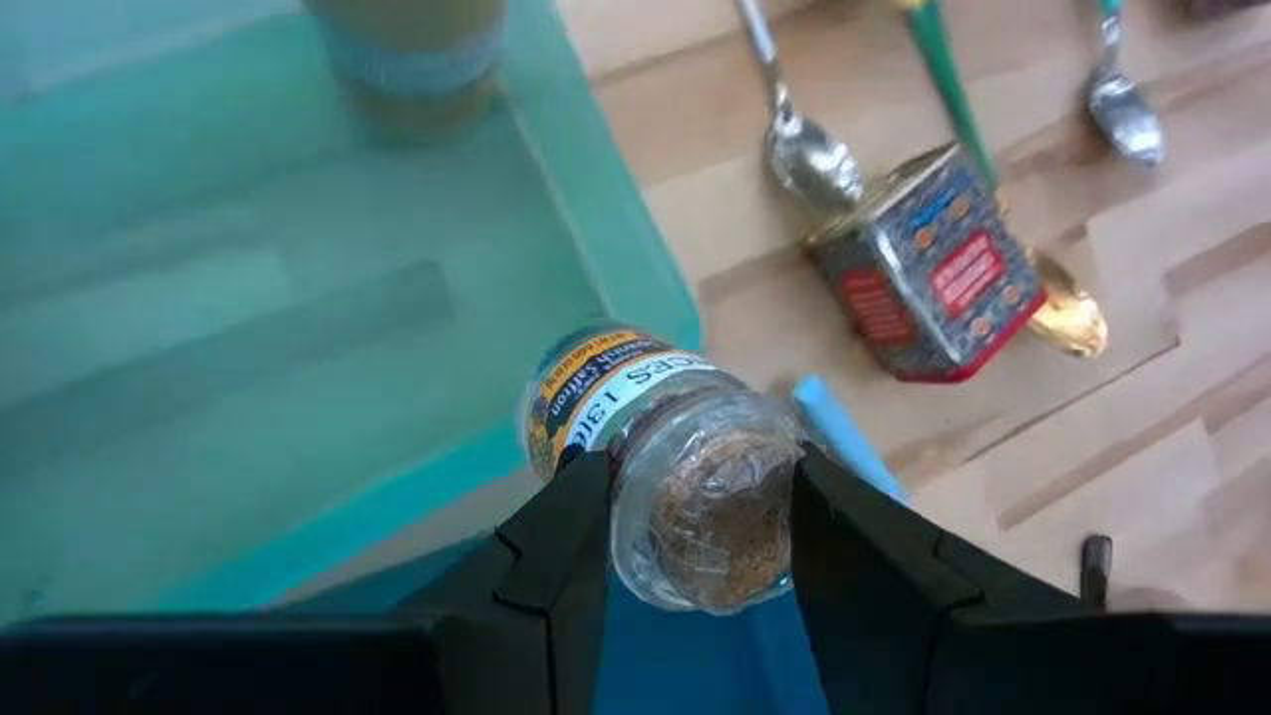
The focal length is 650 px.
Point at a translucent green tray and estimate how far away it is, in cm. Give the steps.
Pixel: (292, 290)
Endpoints: (212, 41), (372, 543)
Apparent span = √((372 − 212)² + (543 − 41)²) = 527 px
Real span ≈ 18.8 cm
Distance from the camera = focal length × real span ÷ apparent span = 650 × 18.8 ÷ 527 = 23.2 cm
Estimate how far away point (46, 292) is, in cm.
21.0
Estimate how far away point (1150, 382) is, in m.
0.355
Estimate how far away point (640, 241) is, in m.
0.269
